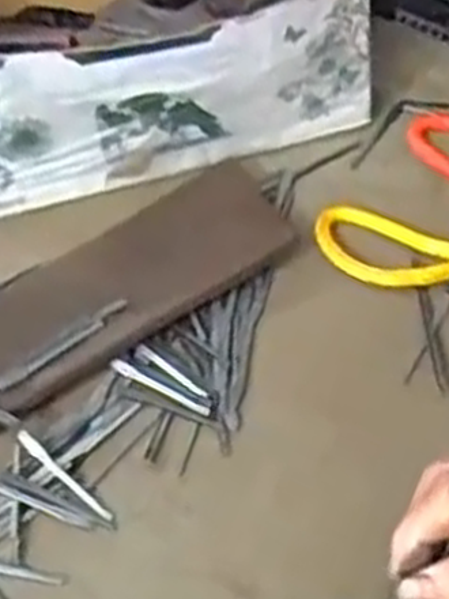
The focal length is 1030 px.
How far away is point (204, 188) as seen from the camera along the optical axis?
65.5cm

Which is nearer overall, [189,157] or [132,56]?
[132,56]

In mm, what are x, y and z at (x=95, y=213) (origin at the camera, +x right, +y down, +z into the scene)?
(-82, -54, 689)

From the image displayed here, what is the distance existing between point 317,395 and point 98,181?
20.9cm

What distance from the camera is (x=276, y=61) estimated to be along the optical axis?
2.104ft

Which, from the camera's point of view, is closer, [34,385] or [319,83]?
[34,385]

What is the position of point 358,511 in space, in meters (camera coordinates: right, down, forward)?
(0.070, 0.111, 0.533)

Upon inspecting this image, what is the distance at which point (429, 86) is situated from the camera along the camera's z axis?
0.735 metres

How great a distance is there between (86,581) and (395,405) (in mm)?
195

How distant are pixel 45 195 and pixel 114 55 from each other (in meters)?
0.114

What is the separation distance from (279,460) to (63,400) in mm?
127

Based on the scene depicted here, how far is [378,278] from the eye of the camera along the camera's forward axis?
625 mm

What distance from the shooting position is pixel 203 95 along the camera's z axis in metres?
0.645

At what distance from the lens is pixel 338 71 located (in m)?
0.665

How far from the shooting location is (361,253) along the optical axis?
63.6cm

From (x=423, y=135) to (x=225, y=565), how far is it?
32.4 cm

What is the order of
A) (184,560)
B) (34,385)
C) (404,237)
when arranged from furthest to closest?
(404,237) → (34,385) → (184,560)

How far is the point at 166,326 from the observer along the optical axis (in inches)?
24.14

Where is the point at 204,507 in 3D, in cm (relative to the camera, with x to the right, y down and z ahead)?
(-1.1, 11.0, 54.2)

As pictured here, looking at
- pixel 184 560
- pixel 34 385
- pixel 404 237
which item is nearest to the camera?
pixel 184 560

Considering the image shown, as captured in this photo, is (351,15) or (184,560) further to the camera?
(351,15)

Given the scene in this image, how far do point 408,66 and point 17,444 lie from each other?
37.8 cm

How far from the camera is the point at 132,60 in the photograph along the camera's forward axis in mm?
615
